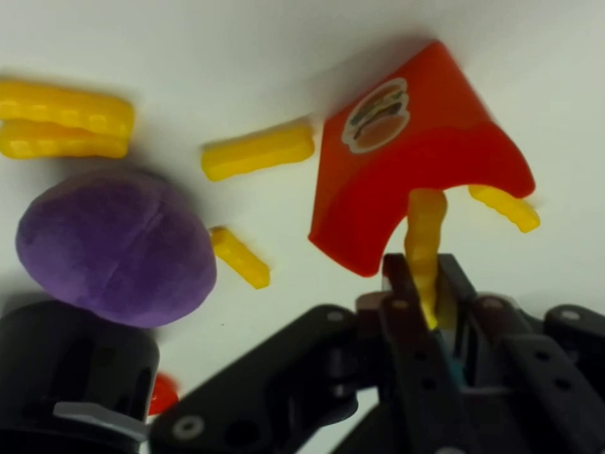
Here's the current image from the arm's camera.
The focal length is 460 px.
Operator: Check the photo: how much farther is the surface at (54, 347) than the yellow stick at (426, 230)? Round it.
Robot: With the yellow stick at (426, 230) set to zero depth, the surface at (54, 347) sits at 6 inches.
Operator: How far are the surface at (239, 206) and the yellow stick at (426, 230) from each other? Round it.
Robot: Straight-line distance, the surface at (239, 206) to the yellow stick at (426, 230): 5 inches.
Operator: Guess how far the surface at (33, 270) is from the lens. Round it.
Robot: By my estimate, the surface at (33, 270) is 8 inches from the camera.
Operator: Compute the depth of the surface at (27, 238) in camera coordinates. Round it.
Robot: The estimated depth of the surface at (27, 238) from the camera is 8 inches.
Operator: Estimate the distance from the camera to the surface at (362, 253). Round it.
Robot: The surface at (362, 253) has a depth from the camera of 7 inches.
